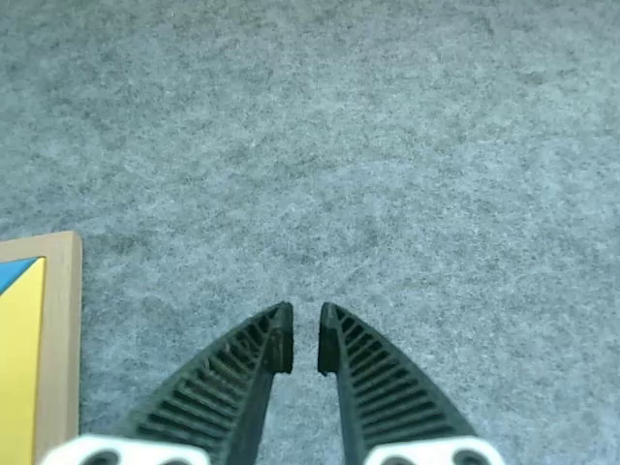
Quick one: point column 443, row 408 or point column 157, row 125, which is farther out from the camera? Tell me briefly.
point column 157, row 125

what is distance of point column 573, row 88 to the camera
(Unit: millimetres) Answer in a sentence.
I'd estimate 222 mm.

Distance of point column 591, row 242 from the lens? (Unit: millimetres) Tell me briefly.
Around 183 mm.

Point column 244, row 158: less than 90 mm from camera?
Nope.

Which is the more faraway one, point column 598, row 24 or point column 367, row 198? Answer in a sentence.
I think point column 598, row 24.

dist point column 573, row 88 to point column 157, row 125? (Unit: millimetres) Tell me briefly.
Looks like 206 mm.

